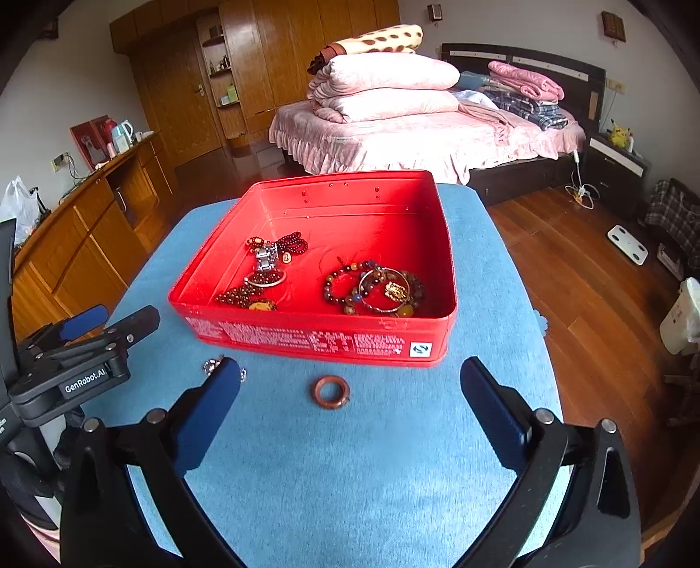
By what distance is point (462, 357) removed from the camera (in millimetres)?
209

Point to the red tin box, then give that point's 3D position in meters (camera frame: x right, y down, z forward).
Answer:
[306, 341], at (-0.034, 0.042, 0.202)

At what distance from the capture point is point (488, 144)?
978 mm

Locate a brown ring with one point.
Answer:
[331,391]

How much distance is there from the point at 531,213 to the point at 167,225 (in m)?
2.223

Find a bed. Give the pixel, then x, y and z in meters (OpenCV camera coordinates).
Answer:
(416, 131), at (0.245, -0.583, 0.871)

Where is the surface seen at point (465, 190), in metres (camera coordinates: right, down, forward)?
(0.192, -0.161, 0.403)

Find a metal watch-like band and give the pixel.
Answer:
(267, 258)

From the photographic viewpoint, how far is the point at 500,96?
1.157 meters

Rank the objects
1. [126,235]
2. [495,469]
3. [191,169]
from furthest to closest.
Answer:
1. [191,169]
2. [126,235]
3. [495,469]

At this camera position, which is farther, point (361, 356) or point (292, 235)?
point (292, 235)

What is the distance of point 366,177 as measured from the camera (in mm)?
327

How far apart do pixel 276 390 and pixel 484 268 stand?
0.246 meters

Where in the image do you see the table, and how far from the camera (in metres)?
(350, 481), 0.153 metres

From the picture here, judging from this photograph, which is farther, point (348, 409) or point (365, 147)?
point (365, 147)

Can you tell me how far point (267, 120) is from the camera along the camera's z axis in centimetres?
272.4

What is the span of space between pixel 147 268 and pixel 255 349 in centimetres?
32.1

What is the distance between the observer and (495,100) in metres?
1.206

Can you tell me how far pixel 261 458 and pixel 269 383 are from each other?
68 millimetres

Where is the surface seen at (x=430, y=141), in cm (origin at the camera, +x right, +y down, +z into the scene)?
(30.1, -55.2, 88.4)

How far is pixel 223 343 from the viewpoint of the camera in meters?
0.238

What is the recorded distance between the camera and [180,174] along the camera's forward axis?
8.827 ft
